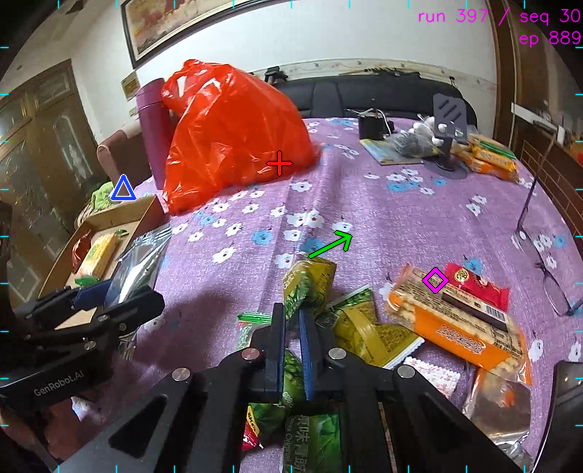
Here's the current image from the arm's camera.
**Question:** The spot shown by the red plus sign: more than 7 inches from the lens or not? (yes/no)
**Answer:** yes

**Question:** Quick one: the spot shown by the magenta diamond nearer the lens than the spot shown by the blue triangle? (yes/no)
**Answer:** yes

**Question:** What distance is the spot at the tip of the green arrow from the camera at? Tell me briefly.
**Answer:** Estimated at 8.5 inches.

